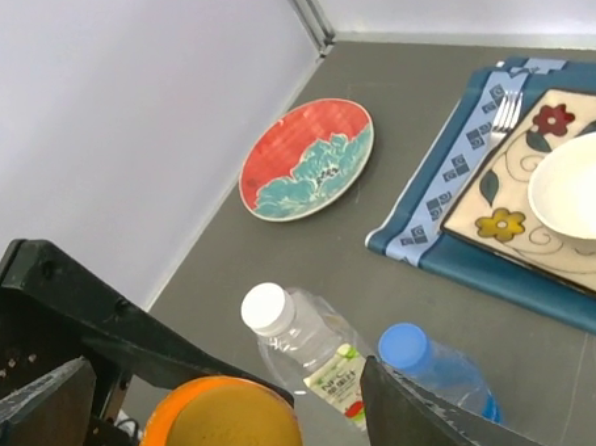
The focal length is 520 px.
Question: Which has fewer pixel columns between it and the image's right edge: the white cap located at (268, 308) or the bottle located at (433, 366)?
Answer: The bottle

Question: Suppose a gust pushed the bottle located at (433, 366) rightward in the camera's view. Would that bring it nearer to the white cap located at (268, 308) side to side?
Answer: No

